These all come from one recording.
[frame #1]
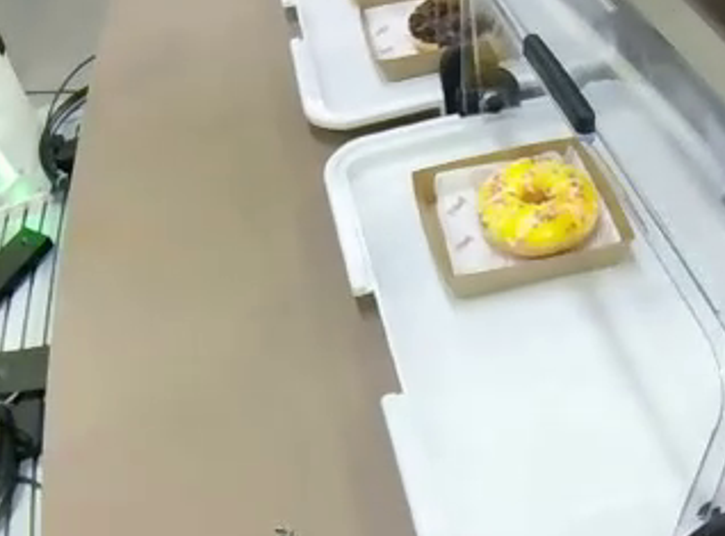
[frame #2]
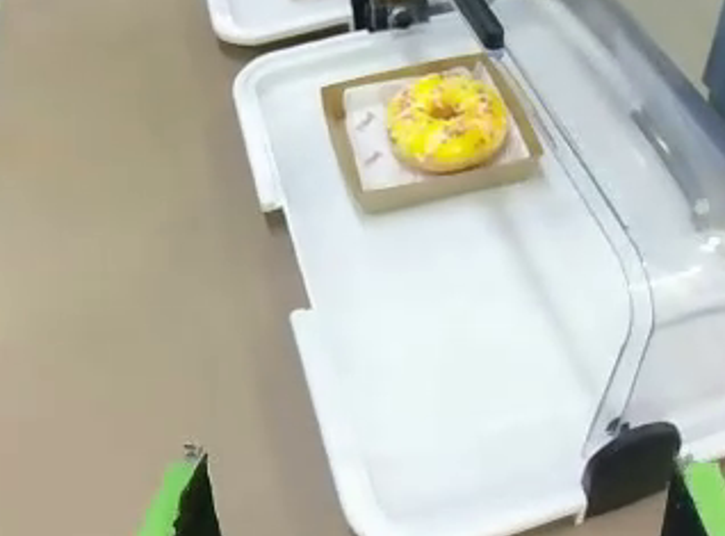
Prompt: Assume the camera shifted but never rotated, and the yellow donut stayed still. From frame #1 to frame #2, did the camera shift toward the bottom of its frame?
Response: Yes

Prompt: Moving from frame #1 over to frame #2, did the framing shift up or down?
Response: Down

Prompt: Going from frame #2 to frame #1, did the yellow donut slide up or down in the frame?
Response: Down

